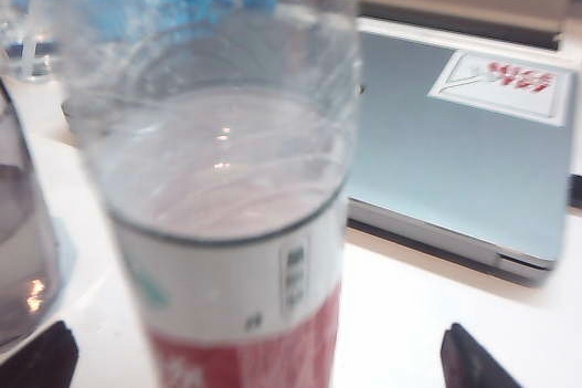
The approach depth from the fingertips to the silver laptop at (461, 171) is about 0.180 metres.
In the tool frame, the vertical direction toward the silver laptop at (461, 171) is down.
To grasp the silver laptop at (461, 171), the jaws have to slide right.
